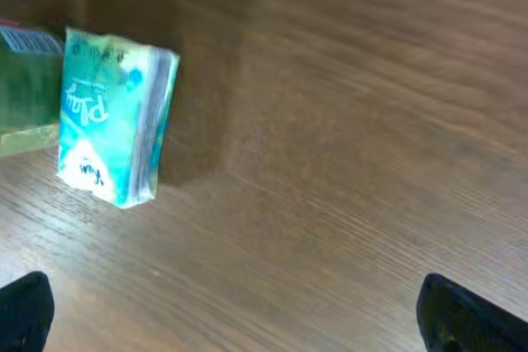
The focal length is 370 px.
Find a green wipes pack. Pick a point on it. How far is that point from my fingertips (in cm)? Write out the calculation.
Where the fingertips would meet: at (230, 293), depth ≈ 9.5 cm
Green wipes pack: at (120, 72), depth ≈ 15.7 cm
Ahead = object depth − fingertip depth = 15.7 − 9.5 = 6.2 cm
Right of the fingertips ≈ -4.8 cm
Down from the fingertips ≈ -7.3 cm
Straight-line distance = √(ahead² + right² + down²) = √(6.2² + (-4.8)² + (-7.3)²) = 10.7 cm
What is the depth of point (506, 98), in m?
0.139
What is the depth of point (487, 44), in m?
0.138
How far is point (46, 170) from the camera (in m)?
0.222
